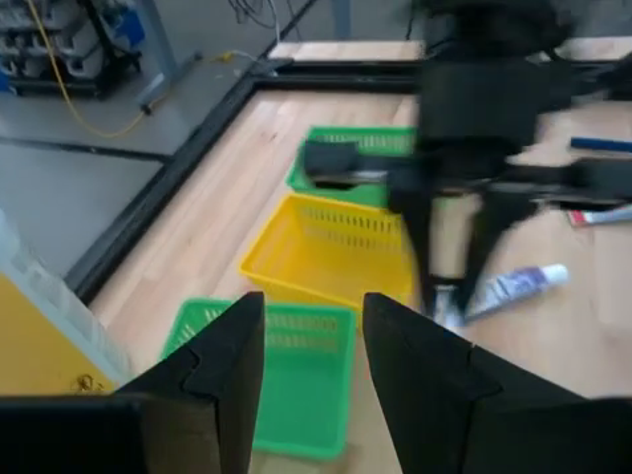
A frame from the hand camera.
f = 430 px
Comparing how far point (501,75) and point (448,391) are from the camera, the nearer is point (448,391).
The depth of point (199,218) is 53 cm.
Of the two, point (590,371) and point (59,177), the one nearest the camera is point (590,371).
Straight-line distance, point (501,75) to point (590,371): 26 cm.
